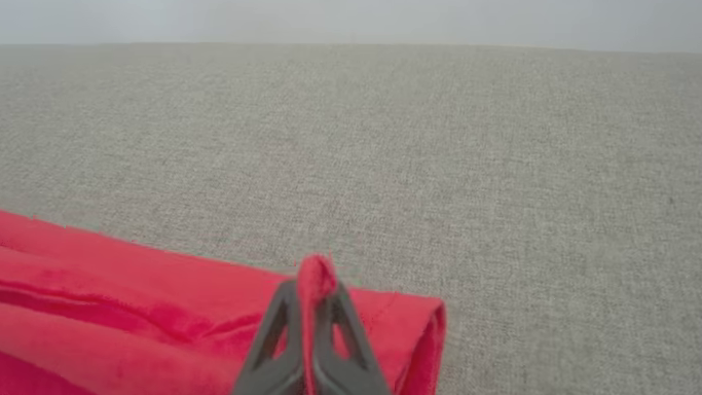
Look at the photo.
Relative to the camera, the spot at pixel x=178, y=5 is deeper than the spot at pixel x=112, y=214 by 34 cm.
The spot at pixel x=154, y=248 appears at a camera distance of 18 cm.
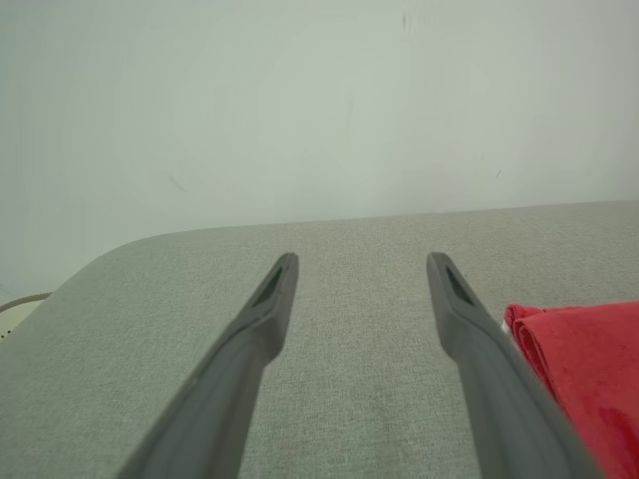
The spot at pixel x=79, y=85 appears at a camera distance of 52 cm.
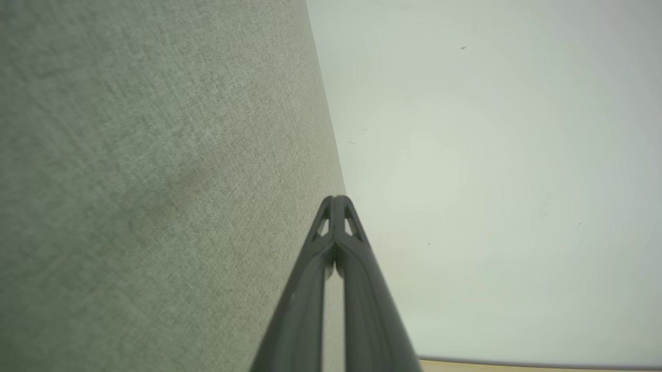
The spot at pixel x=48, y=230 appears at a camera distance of 7 cm.
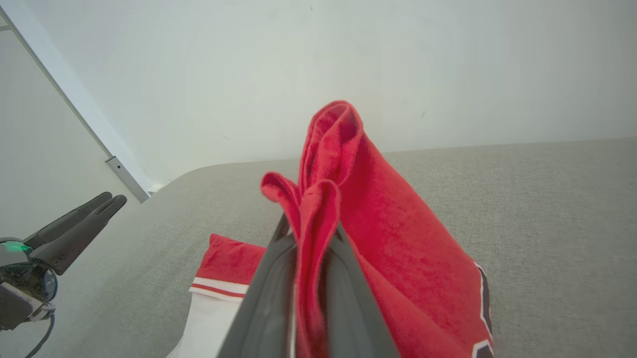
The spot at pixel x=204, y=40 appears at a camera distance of 59 cm.
